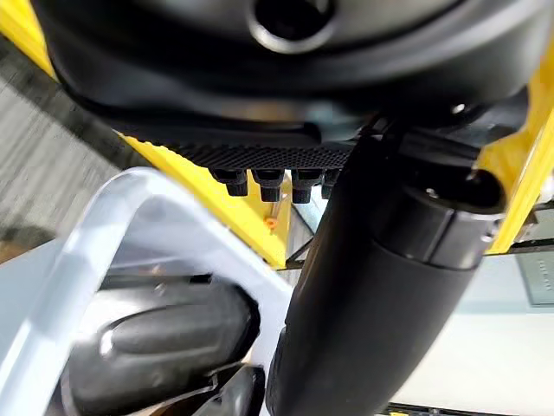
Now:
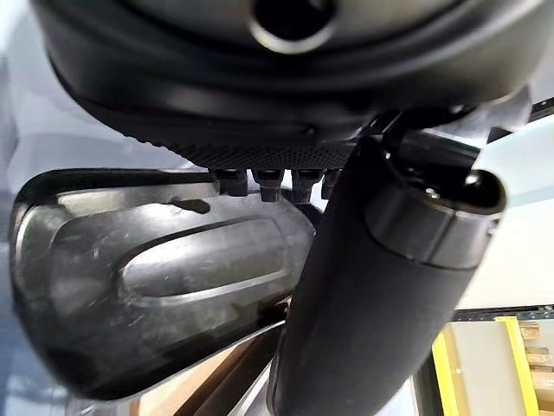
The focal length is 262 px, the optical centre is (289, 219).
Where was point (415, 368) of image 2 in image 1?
on the gripper
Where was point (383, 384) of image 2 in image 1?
on the gripper
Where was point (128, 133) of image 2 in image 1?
on the gripper
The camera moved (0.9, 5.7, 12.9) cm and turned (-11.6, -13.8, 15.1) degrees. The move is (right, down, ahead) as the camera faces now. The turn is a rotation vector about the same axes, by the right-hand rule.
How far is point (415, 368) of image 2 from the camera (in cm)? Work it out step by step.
Same point in image 1: it moves with the camera, so can't triangulate
Depth by eye: about 6.7 cm
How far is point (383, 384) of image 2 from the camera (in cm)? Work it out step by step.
Same point in image 1: it moves with the camera, so can't triangulate
Depth by eye: about 6.8 cm
